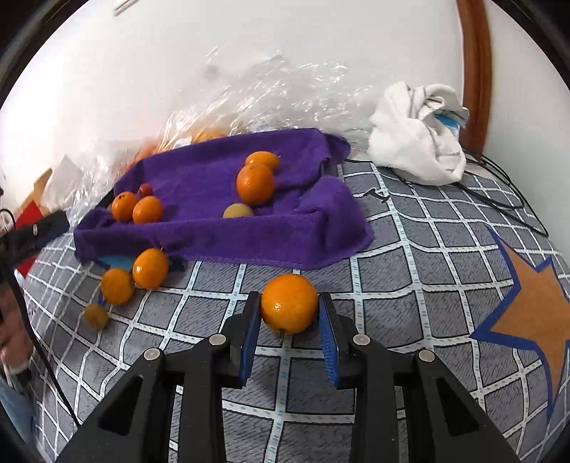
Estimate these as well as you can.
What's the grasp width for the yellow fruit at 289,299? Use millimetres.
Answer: 29 millimetres
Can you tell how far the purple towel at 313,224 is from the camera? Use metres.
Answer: 0.145 metres
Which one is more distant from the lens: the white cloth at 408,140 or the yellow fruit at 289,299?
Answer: the white cloth
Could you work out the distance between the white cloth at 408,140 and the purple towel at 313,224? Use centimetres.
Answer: 15.5 centimetres
